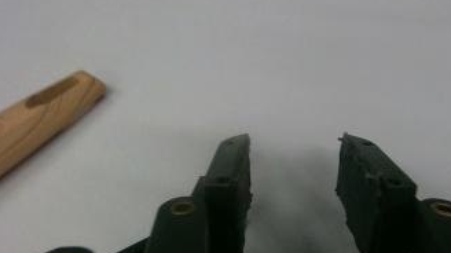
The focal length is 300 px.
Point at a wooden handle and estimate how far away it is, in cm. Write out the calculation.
Location: (17, 129)
Edge pixels: (12, 105), (41, 143)
Apparent size = sqrt((41 - 12)^2 + (143 - 105)^2) = 48 px
True size: about 1.9 cm
Depth = focal length * true size / apparent size = 300 * 1.9 / 48 = 11.9 cm
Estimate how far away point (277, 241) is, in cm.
10.8
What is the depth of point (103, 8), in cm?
18.5
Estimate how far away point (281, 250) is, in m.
0.11
